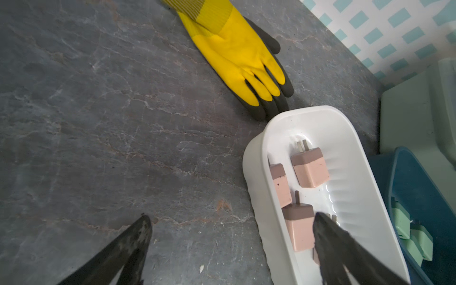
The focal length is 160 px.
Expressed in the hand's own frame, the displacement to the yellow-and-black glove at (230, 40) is 0.1 in right, 4.0 in up and 7.6 in forward.
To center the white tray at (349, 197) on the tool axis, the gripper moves 6.9 in right and 3.5 in down.
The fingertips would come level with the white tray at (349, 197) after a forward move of 4.3 in.
